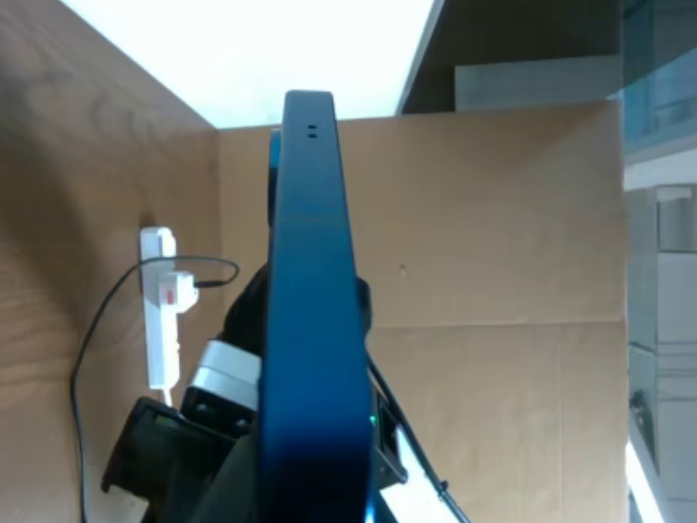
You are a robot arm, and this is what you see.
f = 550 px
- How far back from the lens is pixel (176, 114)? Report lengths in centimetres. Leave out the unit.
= 84.1
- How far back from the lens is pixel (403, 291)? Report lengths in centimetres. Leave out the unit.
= 107.3
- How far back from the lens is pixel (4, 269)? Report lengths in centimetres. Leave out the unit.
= 39.0
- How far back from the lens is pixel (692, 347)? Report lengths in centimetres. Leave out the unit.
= 319.1
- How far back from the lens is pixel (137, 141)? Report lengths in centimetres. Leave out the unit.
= 67.3
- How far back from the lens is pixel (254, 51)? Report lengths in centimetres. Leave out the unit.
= 68.9
